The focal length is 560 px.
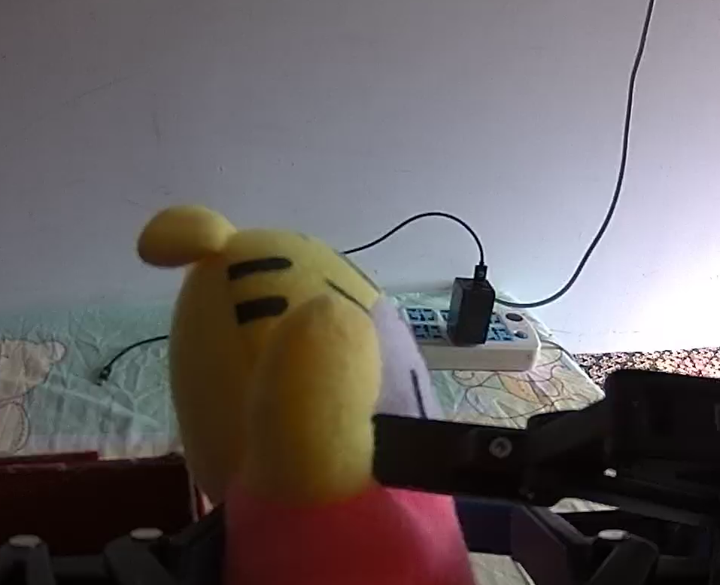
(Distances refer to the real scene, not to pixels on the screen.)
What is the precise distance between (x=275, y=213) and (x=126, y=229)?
0.186 m

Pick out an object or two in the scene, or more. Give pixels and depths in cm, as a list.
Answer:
- yellow tiger toy [299,443]: 11.9 cm
- bed [59,391]: 49.9 cm
- white power strip [512,352]: 61.2 cm

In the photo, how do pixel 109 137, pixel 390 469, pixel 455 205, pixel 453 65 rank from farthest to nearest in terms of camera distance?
pixel 455 205 → pixel 453 65 → pixel 109 137 → pixel 390 469

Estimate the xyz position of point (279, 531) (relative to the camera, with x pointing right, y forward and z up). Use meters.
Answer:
(-0.018, 0.115, -0.052)

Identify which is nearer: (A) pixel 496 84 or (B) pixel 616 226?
(A) pixel 496 84

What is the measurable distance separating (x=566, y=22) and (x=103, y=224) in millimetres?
645

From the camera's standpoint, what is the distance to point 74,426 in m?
0.456

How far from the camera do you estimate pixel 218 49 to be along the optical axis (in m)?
0.579

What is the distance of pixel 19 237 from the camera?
1.954 ft

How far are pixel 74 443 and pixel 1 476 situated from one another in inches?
8.44

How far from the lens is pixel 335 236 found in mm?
722

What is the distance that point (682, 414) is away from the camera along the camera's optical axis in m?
0.093

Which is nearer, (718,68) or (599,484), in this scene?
(599,484)

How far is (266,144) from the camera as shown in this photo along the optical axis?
0.645 metres

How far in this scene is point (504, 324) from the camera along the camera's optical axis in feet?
2.146

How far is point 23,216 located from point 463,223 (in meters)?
0.576

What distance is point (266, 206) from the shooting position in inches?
26.78

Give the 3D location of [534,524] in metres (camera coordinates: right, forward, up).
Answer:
(0.041, 0.118, -0.053)
